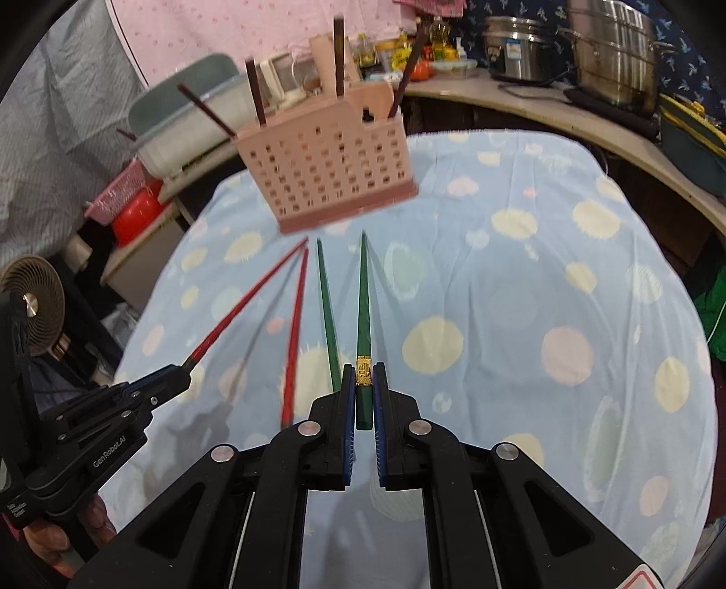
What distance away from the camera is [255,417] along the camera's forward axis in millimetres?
204

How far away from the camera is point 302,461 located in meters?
0.067

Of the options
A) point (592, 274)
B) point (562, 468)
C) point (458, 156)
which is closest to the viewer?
point (562, 468)

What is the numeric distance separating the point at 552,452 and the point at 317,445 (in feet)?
0.510

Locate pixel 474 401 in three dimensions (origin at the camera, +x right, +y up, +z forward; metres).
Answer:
(0.074, -0.065, 0.172)

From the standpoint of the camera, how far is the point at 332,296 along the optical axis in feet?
0.862

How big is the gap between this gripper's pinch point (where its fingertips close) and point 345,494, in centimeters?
9.2

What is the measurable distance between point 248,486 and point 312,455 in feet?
0.071

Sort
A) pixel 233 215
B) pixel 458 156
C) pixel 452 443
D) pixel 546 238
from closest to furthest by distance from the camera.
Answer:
pixel 452 443, pixel 546 238, pixel 458 156, pixel 233 215

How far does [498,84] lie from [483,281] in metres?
0.841

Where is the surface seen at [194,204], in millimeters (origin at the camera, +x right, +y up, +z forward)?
(-490, 288, 665)

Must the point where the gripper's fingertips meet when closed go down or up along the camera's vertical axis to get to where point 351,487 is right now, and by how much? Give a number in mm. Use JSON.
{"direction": "down", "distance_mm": 83}

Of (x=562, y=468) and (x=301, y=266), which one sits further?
(x=301, y=266)

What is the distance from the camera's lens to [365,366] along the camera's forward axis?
129mm

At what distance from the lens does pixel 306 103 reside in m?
0.741

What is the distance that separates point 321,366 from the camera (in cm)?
22.1

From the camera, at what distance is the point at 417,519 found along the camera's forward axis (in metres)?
0.132

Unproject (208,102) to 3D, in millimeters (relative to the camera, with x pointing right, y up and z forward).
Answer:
(-431, 557, 533)

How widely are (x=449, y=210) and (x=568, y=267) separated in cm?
14.4

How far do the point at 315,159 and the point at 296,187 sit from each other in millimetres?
42

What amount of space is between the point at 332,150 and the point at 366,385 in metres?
0.253

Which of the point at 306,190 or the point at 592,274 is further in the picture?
the point at 306,190

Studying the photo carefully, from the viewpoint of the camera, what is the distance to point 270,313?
27.2 cm

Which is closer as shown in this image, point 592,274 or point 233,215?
point 592,274

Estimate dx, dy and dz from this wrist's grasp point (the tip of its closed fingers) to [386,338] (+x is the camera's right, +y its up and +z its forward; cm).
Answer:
(1.6, 1.0, 9.3)

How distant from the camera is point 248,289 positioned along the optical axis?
30.4 cm

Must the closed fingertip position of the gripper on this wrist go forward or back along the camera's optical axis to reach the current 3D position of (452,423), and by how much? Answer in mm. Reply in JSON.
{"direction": "forward", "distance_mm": 38}
